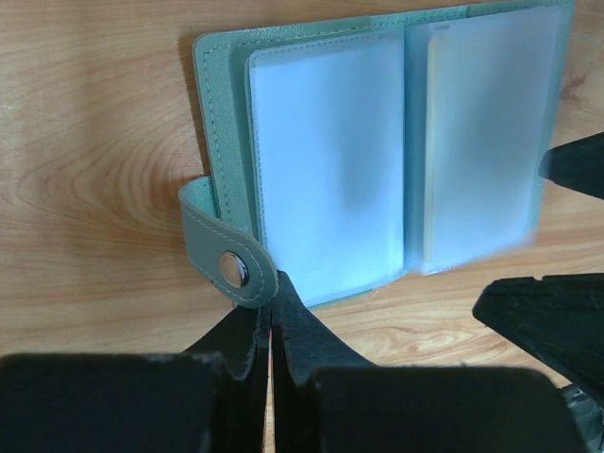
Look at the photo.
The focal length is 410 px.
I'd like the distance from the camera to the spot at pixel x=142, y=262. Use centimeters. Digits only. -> 12.9
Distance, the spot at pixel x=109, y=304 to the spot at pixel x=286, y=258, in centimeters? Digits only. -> 6.1
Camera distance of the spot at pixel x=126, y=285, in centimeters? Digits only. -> 12.9
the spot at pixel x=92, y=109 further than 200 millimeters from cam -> no
